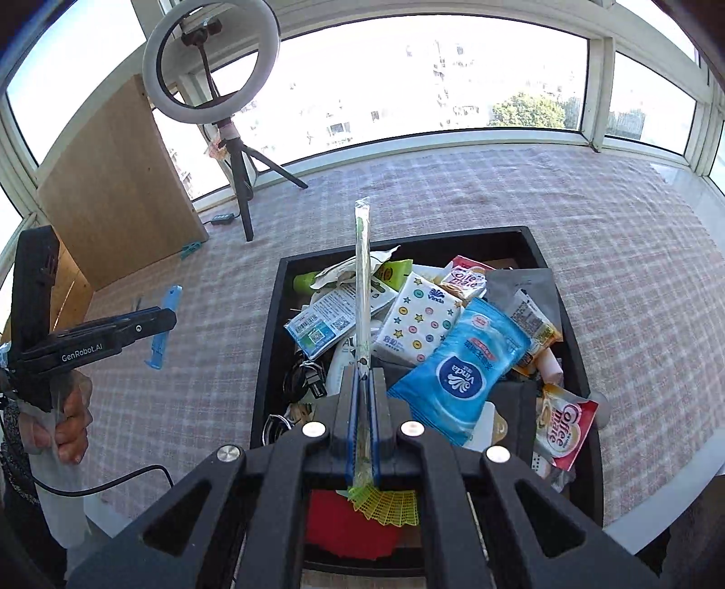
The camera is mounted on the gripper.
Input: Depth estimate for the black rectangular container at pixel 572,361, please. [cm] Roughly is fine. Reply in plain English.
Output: The camera is separated from the black rectangular container at pixel 572,361 by 20 cm.
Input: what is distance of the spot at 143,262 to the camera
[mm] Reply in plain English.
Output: The spot at 143,262 appears at a camera distance of 525 mm.
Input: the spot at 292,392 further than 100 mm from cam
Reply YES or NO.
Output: YES
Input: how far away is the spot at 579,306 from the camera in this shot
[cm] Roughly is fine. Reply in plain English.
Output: The distance from the camera to the spot at 579,306 is 27 cm.
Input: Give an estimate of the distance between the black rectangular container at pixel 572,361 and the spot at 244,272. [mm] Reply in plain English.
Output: The segment joining the black rectangular container at pixel 572,361 and the spot at 244,272 has a length of 458 mm.
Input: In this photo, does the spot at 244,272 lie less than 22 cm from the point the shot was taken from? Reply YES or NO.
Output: NO
